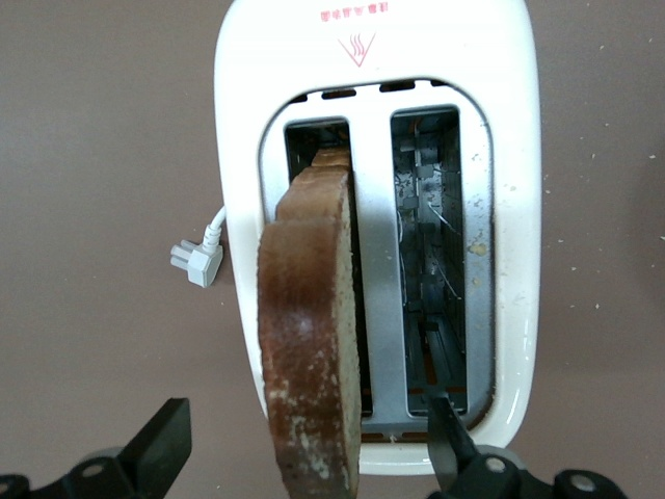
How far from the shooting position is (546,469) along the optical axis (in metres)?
0.350

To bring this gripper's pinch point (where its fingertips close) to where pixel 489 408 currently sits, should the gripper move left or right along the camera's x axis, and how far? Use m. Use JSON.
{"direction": "right", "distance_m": 0.075}

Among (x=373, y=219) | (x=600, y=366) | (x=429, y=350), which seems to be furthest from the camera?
(x=600, y=366)

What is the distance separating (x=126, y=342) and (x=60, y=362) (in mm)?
76

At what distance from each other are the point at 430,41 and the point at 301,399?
4.95 inches

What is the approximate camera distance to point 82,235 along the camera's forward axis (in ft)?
1.161

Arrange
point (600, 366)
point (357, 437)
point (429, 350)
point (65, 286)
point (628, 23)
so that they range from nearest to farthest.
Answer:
point (357, 437) < point (429, 350) < point (628, 23) < point (600, 366) < point (65, 286)

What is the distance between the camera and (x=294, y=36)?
0.474 ft

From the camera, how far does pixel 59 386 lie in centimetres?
39.3

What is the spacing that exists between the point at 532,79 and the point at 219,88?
117 millimetres

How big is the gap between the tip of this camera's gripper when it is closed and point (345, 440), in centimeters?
7.2

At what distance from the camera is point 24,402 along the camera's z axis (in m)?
0.403

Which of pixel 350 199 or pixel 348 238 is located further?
pixel 350 199

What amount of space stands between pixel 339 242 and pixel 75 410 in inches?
16.69

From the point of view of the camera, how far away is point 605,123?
0.932ft

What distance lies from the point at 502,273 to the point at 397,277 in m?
0.041

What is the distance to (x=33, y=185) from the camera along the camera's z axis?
1.146 ft

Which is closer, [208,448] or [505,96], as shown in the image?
[505,96]

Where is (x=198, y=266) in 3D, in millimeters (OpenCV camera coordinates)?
(-108, 10, 315)

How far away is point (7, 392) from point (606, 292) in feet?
1.834

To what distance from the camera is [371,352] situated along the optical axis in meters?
0.175

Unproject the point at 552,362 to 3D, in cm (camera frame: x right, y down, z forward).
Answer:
(17.7, 8.9, 32.8)

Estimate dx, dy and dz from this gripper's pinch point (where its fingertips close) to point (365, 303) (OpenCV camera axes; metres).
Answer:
(0.023, -0.041, 0.007)

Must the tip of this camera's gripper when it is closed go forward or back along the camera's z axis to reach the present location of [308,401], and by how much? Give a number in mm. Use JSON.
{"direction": "back", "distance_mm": 74}

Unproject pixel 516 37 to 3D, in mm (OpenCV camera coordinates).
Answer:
(63, -76, 140)

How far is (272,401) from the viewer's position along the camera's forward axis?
0.298 feet
